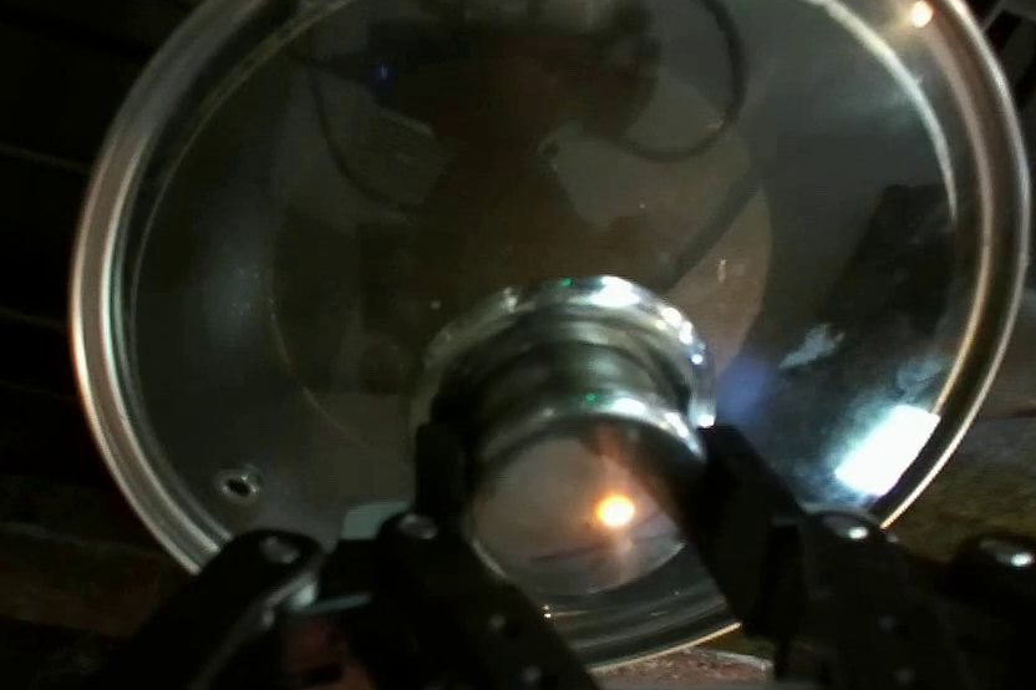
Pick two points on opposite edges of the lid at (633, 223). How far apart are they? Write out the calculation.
Actual size ≈ 17.2 cm
Opposite edges: (76, 263), (1025, 195)
Size in the image = √((1025 - 76)² + (263 - 195)²) = 951 px
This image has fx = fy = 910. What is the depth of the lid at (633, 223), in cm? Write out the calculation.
Depth = focal length × actual size / size in the image = 910 × 17.2 / 951 = 16.5 cm
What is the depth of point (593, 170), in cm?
16.1
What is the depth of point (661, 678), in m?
0.414
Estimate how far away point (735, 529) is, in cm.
14.4
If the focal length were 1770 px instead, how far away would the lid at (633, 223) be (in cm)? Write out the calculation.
Depth = focal length × actual size / size in the image = 1770 × 17.2 / 951 = 32.0 cm
